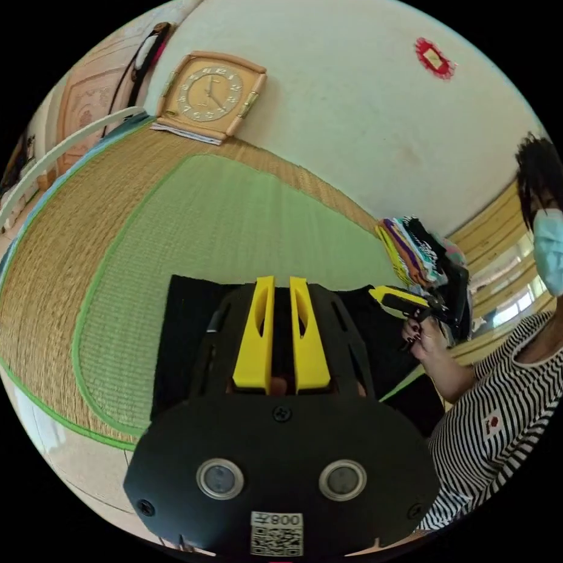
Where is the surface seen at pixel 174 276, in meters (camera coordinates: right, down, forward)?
(-0.196, -0.009, 0.276)

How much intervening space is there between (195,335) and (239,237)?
28.6 centimetres

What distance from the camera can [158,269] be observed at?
0.971 feet

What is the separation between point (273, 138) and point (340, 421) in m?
1.114

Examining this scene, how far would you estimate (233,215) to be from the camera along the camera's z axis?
469 mm

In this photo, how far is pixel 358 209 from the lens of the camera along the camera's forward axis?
116.9 cm

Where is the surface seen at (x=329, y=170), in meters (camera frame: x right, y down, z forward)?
(0.312, -0.732, 0.959)

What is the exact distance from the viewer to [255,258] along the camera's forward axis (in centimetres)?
44.9

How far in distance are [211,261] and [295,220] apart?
0.395 meters

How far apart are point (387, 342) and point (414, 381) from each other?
1.056 feet

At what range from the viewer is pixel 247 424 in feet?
0.141

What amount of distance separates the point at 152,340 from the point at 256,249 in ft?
1.098

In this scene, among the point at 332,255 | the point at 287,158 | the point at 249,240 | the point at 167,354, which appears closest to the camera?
the point at 167,354

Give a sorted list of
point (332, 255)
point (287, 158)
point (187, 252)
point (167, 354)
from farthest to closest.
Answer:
point (287, 158)
point (332, 255)
point (187, 252)
point (167, 354)

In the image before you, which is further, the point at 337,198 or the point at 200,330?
the point at 337,198

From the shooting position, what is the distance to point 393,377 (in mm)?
485

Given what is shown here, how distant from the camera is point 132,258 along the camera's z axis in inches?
10.74

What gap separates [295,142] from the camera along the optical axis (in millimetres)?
789

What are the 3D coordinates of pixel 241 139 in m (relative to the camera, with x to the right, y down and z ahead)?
(-0.224, -0.802, 0.755)

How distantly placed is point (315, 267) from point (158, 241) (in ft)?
1.527

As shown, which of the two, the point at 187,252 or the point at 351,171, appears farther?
the point at 351,171

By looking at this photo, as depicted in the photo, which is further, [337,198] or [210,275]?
[337,198]

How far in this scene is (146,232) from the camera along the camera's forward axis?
312 mm
